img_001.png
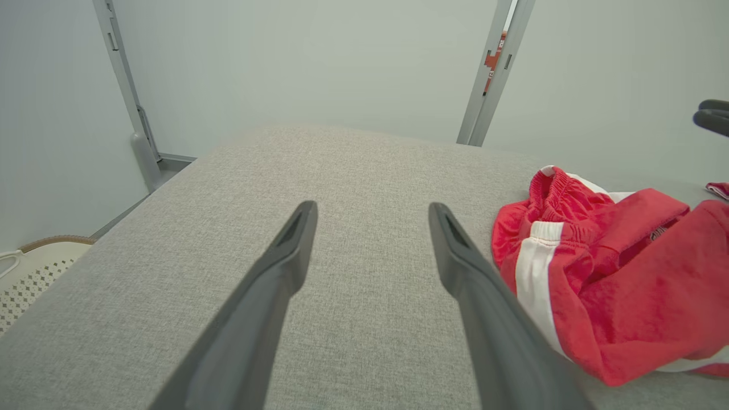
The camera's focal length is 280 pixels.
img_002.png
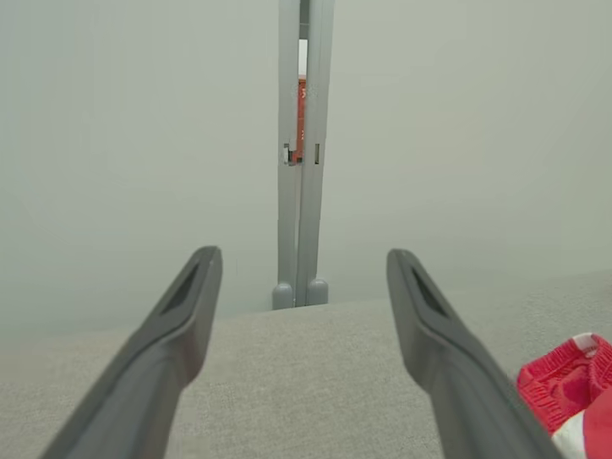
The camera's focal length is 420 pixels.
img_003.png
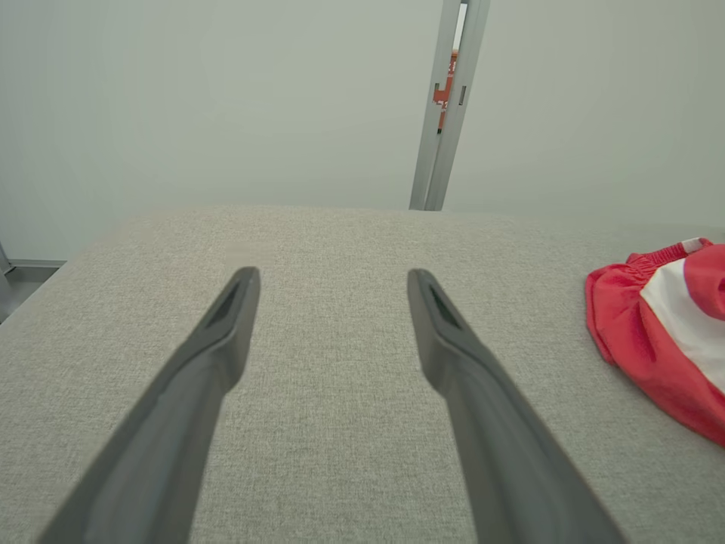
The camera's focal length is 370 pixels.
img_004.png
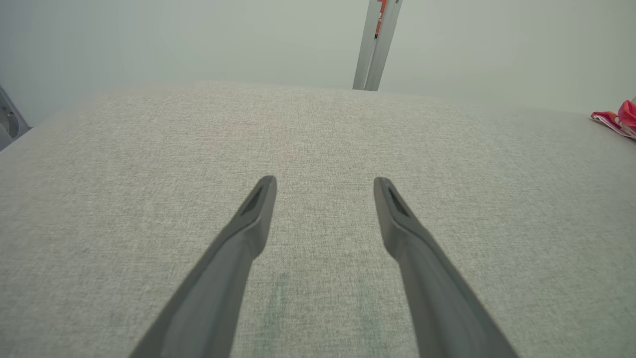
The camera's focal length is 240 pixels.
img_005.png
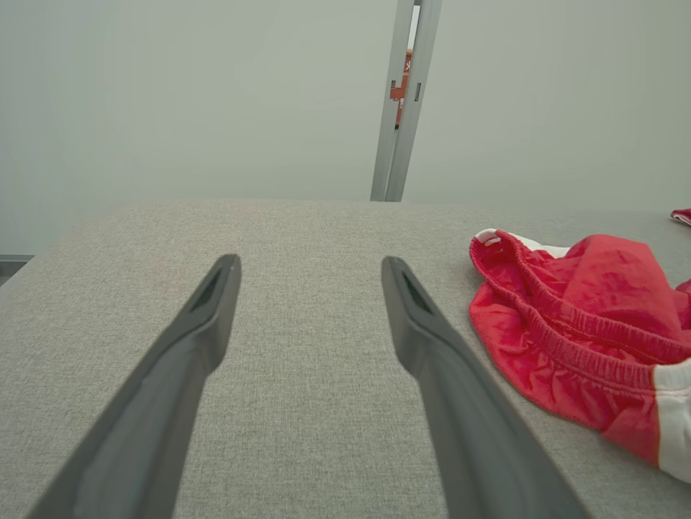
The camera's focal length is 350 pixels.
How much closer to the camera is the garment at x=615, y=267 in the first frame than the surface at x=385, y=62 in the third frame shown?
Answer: 44.6 cm
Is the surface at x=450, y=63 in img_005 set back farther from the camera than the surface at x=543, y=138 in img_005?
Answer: no
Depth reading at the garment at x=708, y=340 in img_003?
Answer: 25.9 cm
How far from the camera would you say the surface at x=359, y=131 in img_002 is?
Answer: 70.9 cm
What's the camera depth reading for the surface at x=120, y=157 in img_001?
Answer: 62.5 cm
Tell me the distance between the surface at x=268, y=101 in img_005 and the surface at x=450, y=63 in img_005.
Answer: 36.8 cm
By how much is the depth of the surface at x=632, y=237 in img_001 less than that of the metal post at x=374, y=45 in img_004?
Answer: 38.6 cm
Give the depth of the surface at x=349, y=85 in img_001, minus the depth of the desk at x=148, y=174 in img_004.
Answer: 55.4 cm
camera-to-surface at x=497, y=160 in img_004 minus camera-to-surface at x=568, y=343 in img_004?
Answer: 12.2 cm
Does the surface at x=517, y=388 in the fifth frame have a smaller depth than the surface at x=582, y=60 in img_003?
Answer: yes
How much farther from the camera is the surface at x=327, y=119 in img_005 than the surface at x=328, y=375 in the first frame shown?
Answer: 54.9 cm
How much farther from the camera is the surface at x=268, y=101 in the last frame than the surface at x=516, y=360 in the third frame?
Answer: 40.3 cm
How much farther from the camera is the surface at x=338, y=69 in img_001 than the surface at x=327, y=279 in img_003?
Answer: 39.0 cm
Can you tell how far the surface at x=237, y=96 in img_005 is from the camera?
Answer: 67.1 cm
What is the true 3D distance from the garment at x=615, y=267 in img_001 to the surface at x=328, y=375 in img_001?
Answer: 24.7 cm
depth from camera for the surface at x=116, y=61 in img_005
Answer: 59.8 cm
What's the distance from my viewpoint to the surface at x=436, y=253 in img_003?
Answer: 40.0 cm
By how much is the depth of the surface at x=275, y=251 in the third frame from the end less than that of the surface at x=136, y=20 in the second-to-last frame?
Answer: 16.5 cm
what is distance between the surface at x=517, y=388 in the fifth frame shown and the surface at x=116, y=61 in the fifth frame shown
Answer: 79.9 cm
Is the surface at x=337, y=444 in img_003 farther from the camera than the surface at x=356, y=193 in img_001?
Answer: no
